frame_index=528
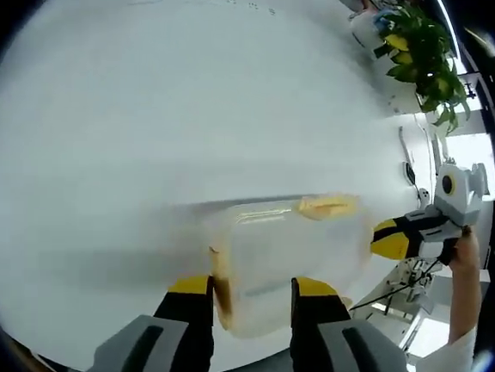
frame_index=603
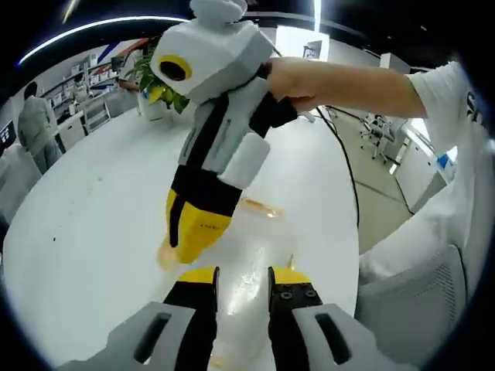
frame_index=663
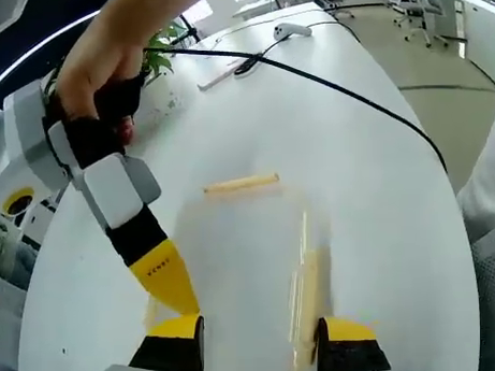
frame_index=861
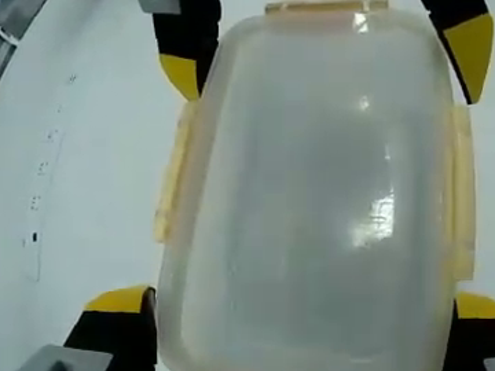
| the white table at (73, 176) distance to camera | 27 centimeters. |
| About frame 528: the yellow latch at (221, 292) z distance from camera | 11 centimeters. |
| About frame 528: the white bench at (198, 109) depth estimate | 16 centimeters. |
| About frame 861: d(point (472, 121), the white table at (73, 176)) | 36 centimeters. |
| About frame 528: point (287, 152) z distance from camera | 20 centimeters. |
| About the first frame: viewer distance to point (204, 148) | 16 centimeters. |
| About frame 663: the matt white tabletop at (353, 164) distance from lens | 23 centimeters. |
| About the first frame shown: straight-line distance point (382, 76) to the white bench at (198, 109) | 53 centimeters. |
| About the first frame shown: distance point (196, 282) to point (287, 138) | 17 centimeters. |
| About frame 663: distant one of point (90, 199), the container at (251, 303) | The container at (251, 303). |
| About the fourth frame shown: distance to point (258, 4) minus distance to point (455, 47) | 16 centimeters. |
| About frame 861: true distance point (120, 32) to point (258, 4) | 21 centimeters. |
